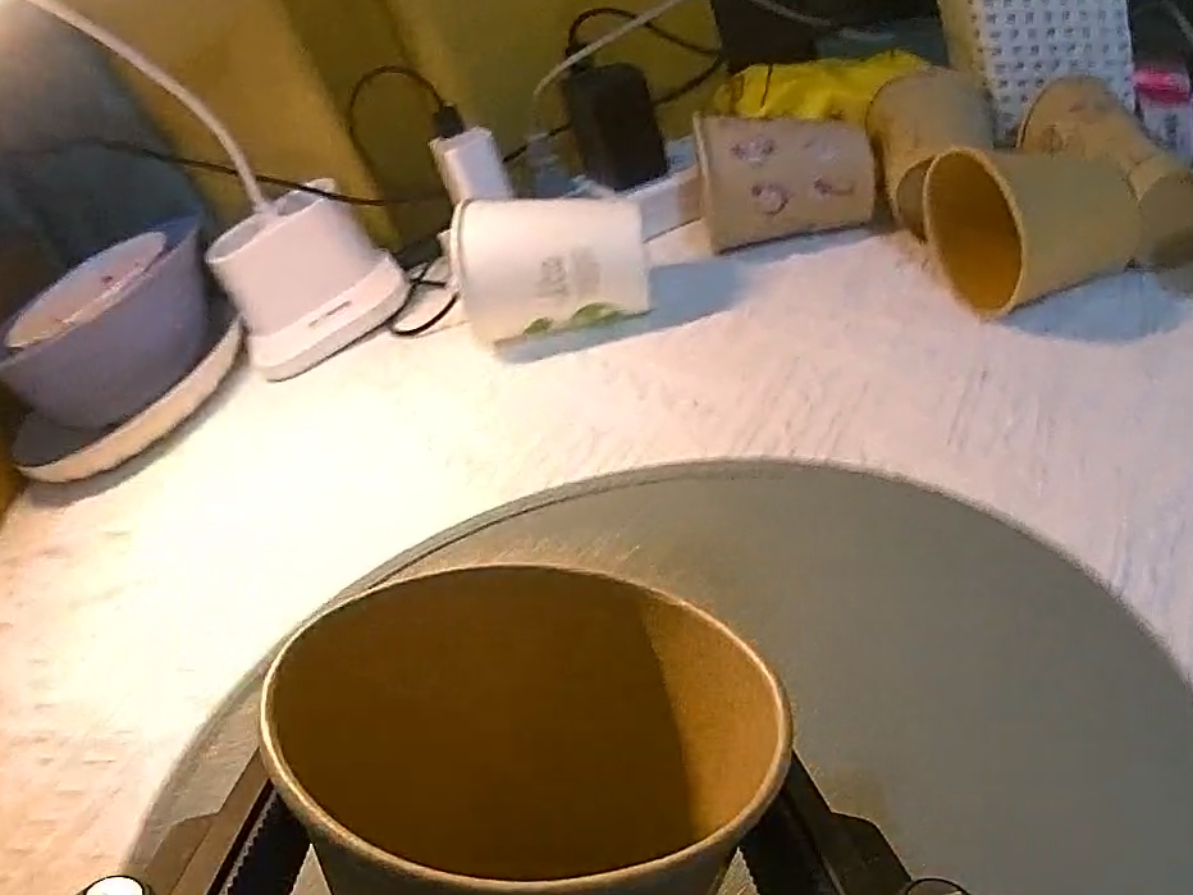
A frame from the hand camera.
Input: Which horizontal direction in the image must a gripper holding the paper cup seen at (1019,225) go to deliver it to the desk lamp, right or left?
Output: left
Input: If the desk lamp had been mistakenly moved to exactly where the paper cup seen at (1019,225) is, which way would it need to go back in the image, right or left?
Output: left
Input: If you faced the camera, which of your ears, left or right, would be nearer to the purple bowl seen at (109,364)?
Output: right
Input: Hooking the purple bowl seen at (109,364) and towing it rightward across the picture would take it which way, toward the centre or away from the centre?
Output: toward the centre
Input: At a constant speed, which of the white cup seen at (535,265) or the paper cup seen at (1019,225) would the camera reach later if heading straight for it?
Output: the white cup
